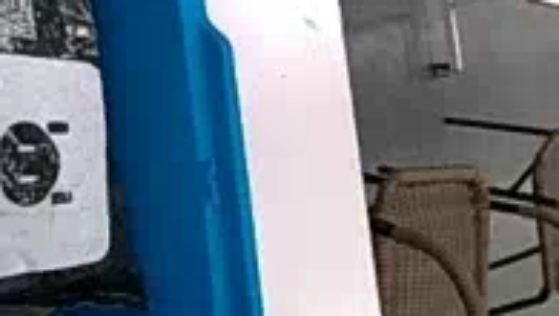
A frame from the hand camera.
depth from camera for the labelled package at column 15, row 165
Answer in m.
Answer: 0.183 m or so.
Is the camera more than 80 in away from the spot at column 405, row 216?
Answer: No
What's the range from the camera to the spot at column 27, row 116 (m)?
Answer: Looks like 0.186 m.
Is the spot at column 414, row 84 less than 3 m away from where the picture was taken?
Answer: Yes
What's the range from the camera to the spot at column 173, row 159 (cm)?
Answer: It's about 21.5 cm away.
